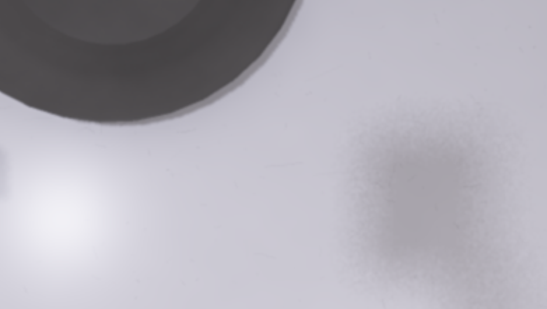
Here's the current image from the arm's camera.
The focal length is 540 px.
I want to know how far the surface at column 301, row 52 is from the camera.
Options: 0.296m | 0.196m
0.296m
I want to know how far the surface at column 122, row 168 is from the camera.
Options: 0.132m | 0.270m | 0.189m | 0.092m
0.270m
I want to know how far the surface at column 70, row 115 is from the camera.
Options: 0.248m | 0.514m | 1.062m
0.248m
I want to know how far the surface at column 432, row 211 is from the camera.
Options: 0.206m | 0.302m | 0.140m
0.302m
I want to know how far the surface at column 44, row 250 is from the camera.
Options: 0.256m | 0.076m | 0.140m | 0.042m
0.256m
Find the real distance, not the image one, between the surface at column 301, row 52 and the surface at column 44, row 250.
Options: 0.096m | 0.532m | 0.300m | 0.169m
0.169m
